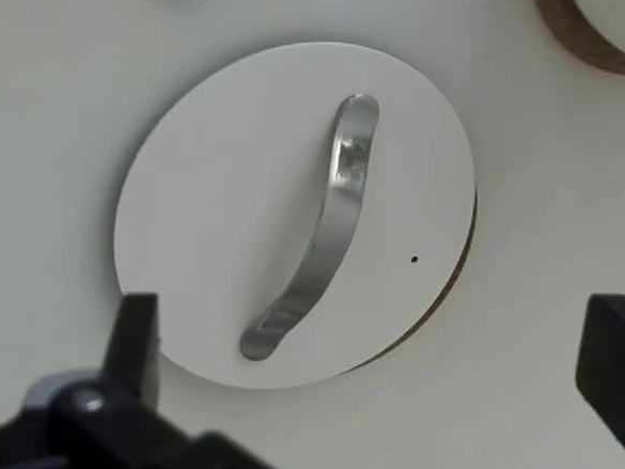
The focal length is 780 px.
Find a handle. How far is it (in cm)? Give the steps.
Position in the image: (359, 111)
Opposite edges: (267, 357), (376, 101)
Apparent size = √((376 − 267)² + (357 − 101)²) = 278 px
Real size ≈ 15.5 cm
Depth = focal length × real size ÷ apparent size = 780 × 15.5 ÷ 278 = 43.5 cm
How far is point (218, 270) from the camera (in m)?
0.423
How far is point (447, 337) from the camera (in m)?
0.511
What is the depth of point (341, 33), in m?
0.394
